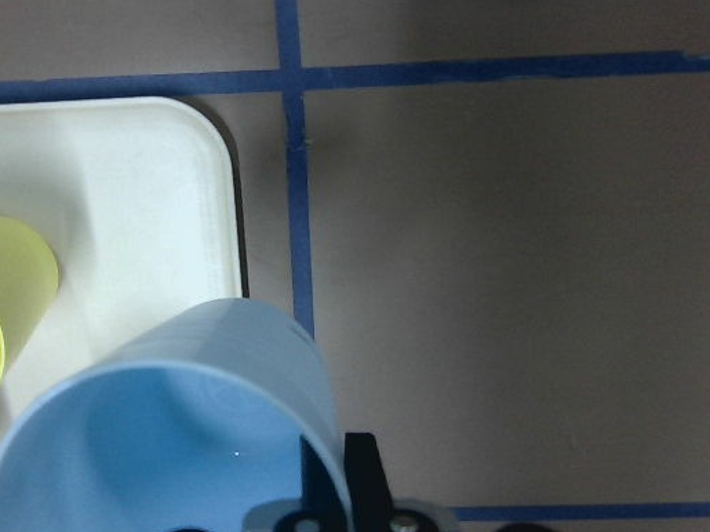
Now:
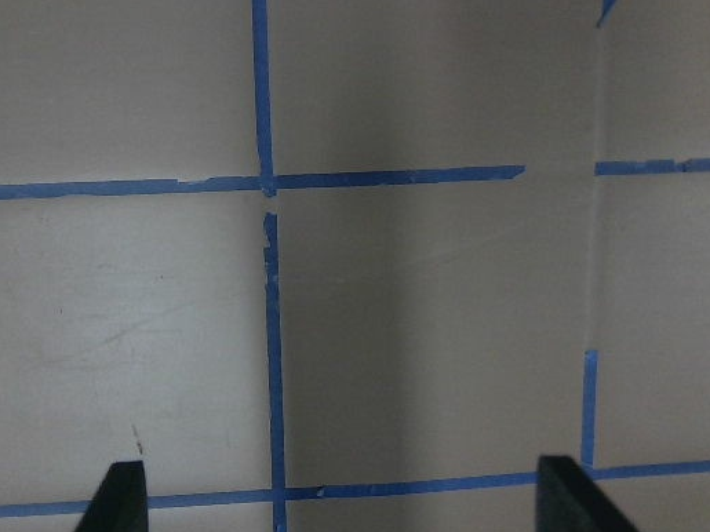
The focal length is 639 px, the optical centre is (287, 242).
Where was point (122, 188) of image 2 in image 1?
[602, 63]
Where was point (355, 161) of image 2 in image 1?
out of view
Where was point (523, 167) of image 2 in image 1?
out of view
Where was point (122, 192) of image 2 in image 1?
[601, 70]
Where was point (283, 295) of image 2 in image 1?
out of view
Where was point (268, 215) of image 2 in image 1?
out of view
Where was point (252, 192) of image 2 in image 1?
out of view
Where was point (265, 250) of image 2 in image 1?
out of view
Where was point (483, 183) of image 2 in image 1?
out of view
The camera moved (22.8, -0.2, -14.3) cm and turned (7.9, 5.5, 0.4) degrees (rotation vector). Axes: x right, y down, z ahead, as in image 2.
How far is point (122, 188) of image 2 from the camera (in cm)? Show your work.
Same point in image 1: (602, 63)
Lens distortion: small
Without the rotation = (602, 63) rotated by (-7.9, -5.5, -0.4) degrees = (521, 158)
Shift in x = 521 − 122 = 399 px
Pixels from centre = 521 − 287 = 234 px
Depth = (focal length × move right − pixels from centre × move ahead) ÷ shift = (639 × 22.8 − 234 × (-14.3)) ÷ 399 = (14569.2 − (-3346.2)) ÷ 399 = 17915.4 ÷ 399 = 44.9 cm
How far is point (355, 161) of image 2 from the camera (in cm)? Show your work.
Same point in image 1: out of view, so can't triangulate
Estimated depth ≈ 45.4 cm
